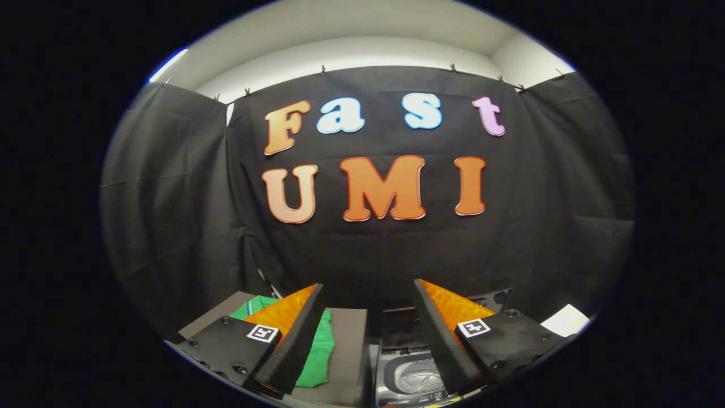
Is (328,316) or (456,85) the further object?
(456,85)

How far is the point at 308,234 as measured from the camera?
0.866 metres

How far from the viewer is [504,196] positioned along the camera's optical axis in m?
0.785

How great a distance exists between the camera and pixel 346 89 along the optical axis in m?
0.772

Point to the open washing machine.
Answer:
[410,377]

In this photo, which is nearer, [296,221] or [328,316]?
[328,316]

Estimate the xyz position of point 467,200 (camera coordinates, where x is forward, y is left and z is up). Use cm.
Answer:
(80.2, -48.7, 4.1)

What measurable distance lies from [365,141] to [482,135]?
63.0 cm

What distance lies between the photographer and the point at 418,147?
790 mm

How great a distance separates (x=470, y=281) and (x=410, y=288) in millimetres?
360

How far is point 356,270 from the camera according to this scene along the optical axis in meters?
0.873

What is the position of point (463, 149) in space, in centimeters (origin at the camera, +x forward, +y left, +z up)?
(77.7, -47.5, 33.2)

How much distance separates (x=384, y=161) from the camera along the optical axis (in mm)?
805

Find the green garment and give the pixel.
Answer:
[320,351]

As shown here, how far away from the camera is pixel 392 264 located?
0.854 meters

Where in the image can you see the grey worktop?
[346,351]

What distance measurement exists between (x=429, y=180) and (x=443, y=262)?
47.5 cm

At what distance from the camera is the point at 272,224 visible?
2.873ft

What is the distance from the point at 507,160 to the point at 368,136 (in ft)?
2.582

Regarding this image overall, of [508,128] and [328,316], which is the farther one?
[508,128]
